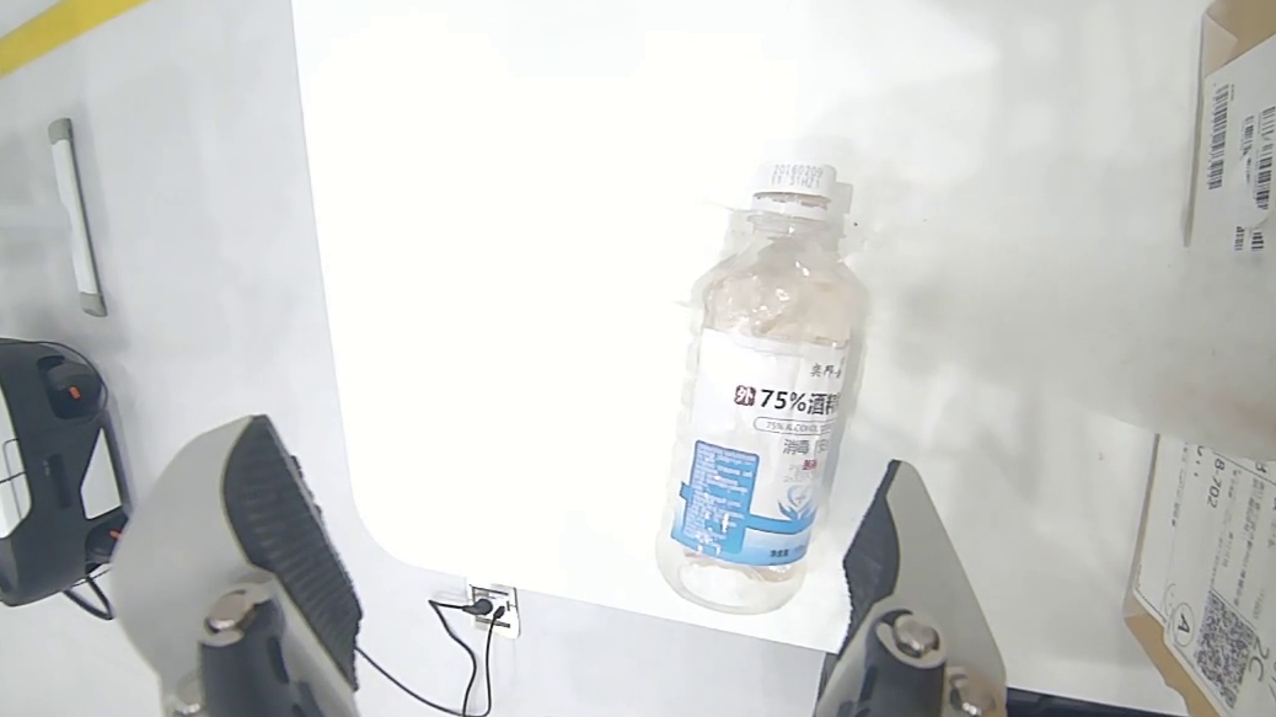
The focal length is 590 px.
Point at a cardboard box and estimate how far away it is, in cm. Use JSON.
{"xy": [1221, 524], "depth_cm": 17.0}
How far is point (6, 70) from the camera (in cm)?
141.9
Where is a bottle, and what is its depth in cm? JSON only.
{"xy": [778, 311], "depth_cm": 21.2}
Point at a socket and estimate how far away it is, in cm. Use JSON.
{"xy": [510, 605], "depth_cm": 113.1}
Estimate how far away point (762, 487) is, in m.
0.227
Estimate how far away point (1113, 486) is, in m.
0.229
